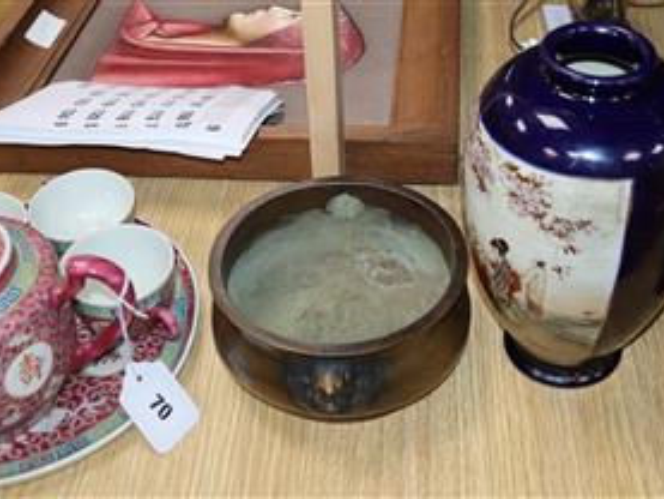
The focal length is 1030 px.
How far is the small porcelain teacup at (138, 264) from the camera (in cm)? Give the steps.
Opposite edges: (62, 261), (177, 261)
Actual size ≈ 7.4 cm
Size in the image = 177 − 62 = 115 px
Distance from the camera = focal length × actual size ÷ size in the image = 1030 × 7.4 ÷ 115 = 66.3 cm
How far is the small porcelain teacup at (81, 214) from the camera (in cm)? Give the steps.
Opposite edges: (33, 226), (130, 181)
Actual size ≈ 7.8 cm
Size in the image = √((130 − 33)² + (226 − 181)²) = 107 px
Distance from the camera = focal length × actual size ÷ size in the image = 1030 × 7.8 ÷ 107 = 75.1 cm
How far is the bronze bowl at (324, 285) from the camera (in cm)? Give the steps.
Opposite edges: (212, 299), (471, 299)
Actual size ≈ 14.5 cm
Size in the image = 471 − 212 = 259 px
Distance from the camera = focal length × actual size ÷ size in the image = 1030 × 14.5 ÷ 259 = 57.7 cm
